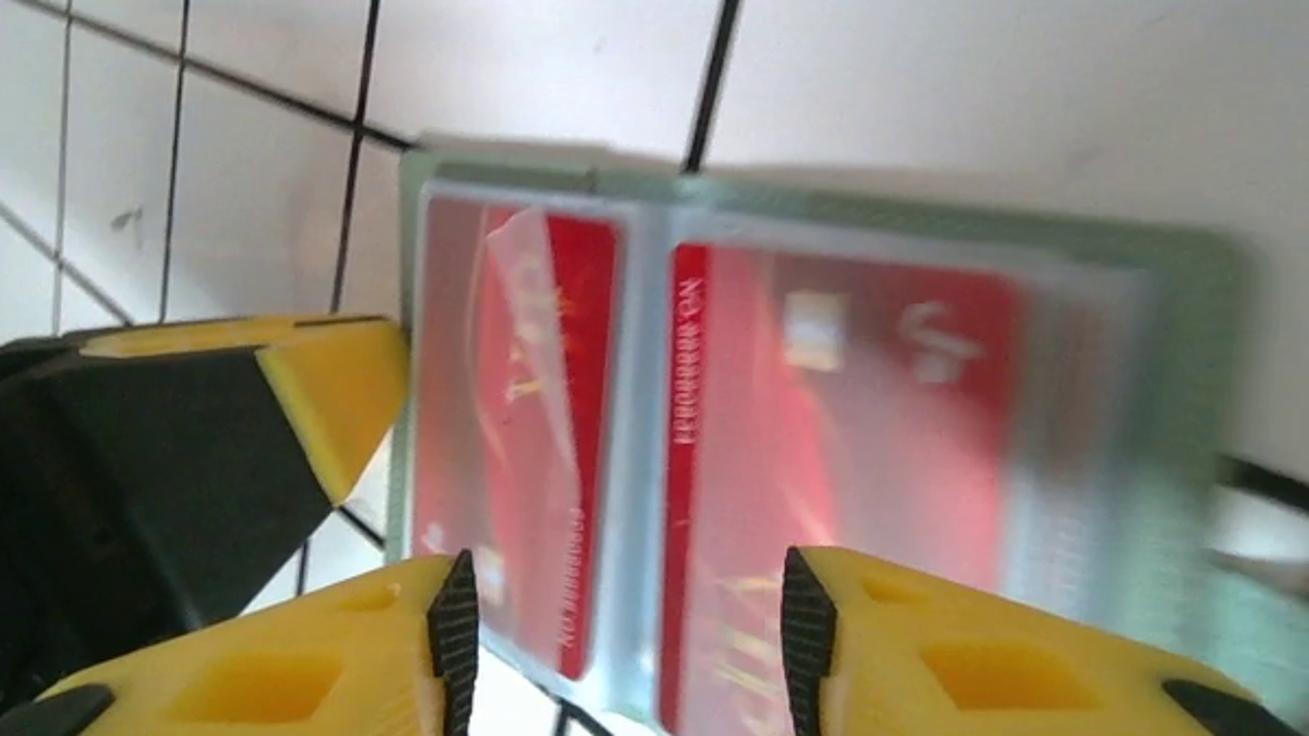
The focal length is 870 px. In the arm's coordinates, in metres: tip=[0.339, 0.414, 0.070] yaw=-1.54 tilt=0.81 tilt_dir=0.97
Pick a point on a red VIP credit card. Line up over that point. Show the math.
Red VIP credit card: pixel (844, 387)
Going straight down, the gripper lands at: (819, 505)
Gap right in the picture ~ 0.005 m
Gap up in the picture ~ 0.017 m
Picture right, in the arm's axes = (cos(yaw), sin(yaw)) = (cos(-1.54), sin(-1.54)) = (0.031, -1.000)
Picture up, in the arm's axes = (-sin(yaw), cos(yaw)) = (1.000, 0.031)
Move = gap right * picture right + gap up * picture up = 0.005 * (0.031, -1.000) + 0.017 * (1.000, 0.031) = (0.017, -0.004) m
Goal = tip + move = (0.339, 0.414) + (0.017, -0.004) = (0.356, 0.410) m
Distance to move = sqrt(0.017**2 + (-0.004)**2) = 0.017 m
Lined up before moving (within 0.02 m)? 0.017 < 0.02, so yes
